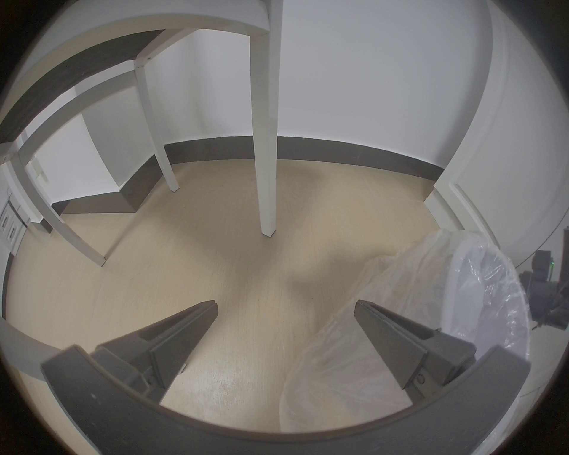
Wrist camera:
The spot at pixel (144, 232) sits 33.8 cm from the camera.
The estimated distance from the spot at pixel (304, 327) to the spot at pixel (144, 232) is 47.3 cm.
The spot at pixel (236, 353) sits 20.9 cm from the camera.
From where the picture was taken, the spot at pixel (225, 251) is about 32.9 cm away.
